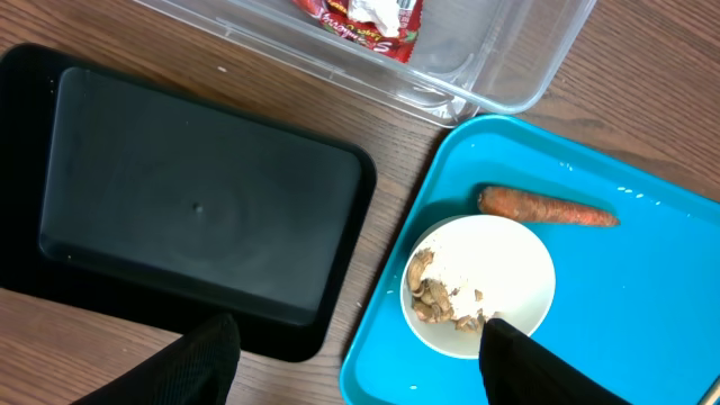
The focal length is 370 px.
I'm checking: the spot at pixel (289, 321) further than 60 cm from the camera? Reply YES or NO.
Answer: NO
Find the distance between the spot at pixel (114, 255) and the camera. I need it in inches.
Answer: 12.5 in
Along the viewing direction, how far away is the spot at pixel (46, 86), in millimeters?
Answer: 281 mm
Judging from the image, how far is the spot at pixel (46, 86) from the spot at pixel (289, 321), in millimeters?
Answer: 273 mm
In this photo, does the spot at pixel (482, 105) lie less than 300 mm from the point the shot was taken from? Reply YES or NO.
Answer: YES
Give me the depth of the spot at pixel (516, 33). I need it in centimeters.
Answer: 28.5 cm
